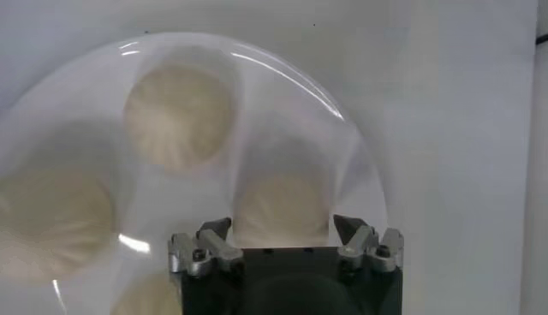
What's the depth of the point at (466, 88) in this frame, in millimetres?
288
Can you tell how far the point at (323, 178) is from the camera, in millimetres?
250
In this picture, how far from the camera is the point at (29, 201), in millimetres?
178
